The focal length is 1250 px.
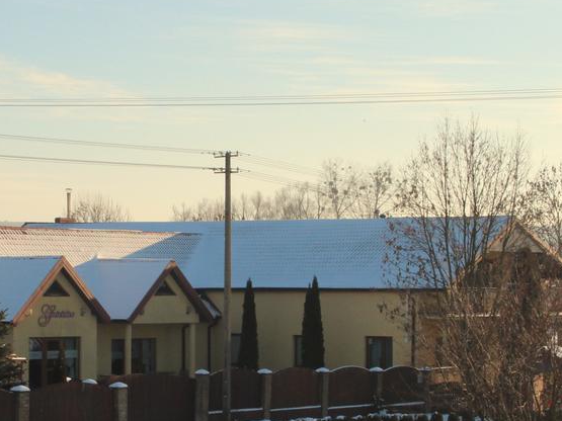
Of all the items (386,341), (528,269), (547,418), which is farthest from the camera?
(386,341)

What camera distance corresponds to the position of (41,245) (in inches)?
1770

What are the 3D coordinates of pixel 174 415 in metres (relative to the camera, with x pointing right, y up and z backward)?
(-2.99, -5.77, -34.82)

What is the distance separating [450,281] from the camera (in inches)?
1583

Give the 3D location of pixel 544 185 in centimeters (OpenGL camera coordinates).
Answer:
(914, 85, -4415)

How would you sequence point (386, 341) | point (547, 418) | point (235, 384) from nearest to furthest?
point (547, 418) → point (235, 384) → point (386, 341)

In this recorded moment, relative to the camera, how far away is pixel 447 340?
86.9 ft

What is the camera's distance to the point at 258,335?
48.6 m

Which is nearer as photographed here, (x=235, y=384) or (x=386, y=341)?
(x=235, y=384)

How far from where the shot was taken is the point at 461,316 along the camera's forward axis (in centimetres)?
2650

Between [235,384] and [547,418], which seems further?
[235,384]

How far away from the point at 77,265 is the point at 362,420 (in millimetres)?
13531

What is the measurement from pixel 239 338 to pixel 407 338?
7755mm

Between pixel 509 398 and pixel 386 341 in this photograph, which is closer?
pixel 509 398

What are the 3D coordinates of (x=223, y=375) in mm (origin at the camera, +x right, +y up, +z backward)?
(-1668, -4790, -35934)

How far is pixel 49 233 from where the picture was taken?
46.2m

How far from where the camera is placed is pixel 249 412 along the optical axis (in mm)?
37400

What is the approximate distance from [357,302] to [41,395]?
60.6ft

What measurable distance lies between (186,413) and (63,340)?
495 cm

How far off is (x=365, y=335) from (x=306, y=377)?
25.5 feet

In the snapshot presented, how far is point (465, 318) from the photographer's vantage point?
1020 inches

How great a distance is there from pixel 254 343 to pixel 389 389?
7.03 metres

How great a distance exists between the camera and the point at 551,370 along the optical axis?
78.2ft
